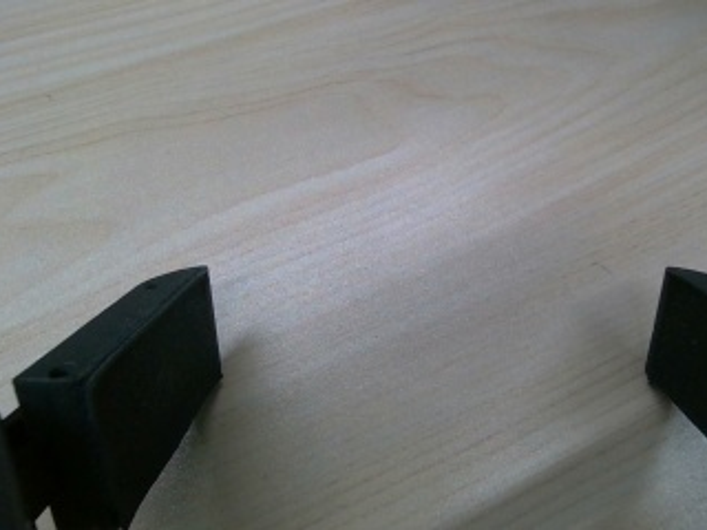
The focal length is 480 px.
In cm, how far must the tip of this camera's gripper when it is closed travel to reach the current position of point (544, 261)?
3.1

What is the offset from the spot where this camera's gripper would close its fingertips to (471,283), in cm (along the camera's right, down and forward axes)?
(1.0, -0.3, 0.3)

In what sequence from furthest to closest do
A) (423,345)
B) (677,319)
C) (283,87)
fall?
1. (283,87)
2. (423,345)
3. (677,319)

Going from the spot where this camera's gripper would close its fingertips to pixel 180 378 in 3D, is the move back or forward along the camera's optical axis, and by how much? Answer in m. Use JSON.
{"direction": "back", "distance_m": 0.033}

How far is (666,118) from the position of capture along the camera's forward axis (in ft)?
0.457

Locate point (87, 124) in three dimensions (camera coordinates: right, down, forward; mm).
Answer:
(-78, -41, 147)

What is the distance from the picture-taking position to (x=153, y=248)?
0.408 ft

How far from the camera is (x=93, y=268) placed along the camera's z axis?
12.2 centimetres

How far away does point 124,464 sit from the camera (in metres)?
0.066

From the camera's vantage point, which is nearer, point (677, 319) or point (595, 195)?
point (677, 319)

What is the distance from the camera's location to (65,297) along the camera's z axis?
4.68 inches

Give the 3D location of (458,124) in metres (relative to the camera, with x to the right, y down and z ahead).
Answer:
(0.032, -0.042, 0.141)

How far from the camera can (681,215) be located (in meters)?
0.122

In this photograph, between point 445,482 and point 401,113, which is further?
point 401,113

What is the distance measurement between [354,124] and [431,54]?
41 millimetres

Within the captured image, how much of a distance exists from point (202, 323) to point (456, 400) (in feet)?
0.180

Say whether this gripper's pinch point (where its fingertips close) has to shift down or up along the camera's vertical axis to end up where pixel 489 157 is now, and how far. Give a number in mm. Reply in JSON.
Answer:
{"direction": "up", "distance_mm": 38}

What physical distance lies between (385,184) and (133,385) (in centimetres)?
8.5

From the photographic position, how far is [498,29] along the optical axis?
0.531 feet

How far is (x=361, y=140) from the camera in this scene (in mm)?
140

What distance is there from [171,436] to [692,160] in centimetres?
14.9

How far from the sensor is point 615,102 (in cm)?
14.3

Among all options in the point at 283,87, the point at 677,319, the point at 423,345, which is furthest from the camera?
the point at 283,87

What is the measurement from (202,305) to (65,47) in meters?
0.132

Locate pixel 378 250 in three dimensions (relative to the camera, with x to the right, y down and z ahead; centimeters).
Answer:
(0.7, -0.4, 12.2)

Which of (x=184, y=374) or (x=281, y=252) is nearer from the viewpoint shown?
(x=184, y=374)

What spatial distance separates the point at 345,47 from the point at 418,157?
53 mm
